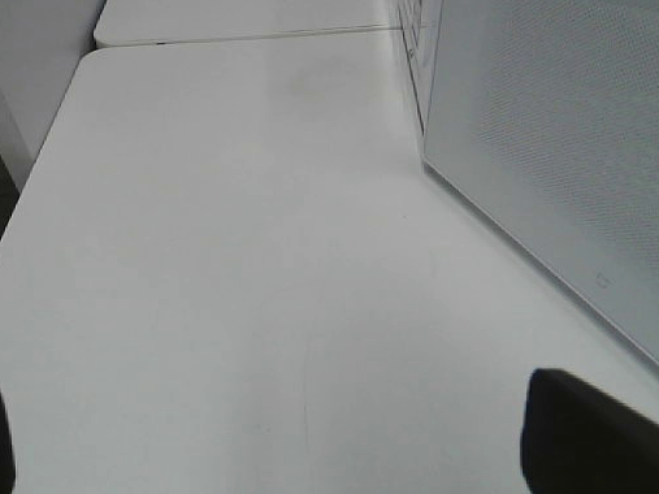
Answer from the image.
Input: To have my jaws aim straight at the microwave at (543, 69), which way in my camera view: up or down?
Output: Up.
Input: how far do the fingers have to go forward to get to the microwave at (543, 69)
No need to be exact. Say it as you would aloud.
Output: Twenty-eight centimetres.
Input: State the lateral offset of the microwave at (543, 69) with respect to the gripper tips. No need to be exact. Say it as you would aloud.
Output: Right: seventeen centimetres.
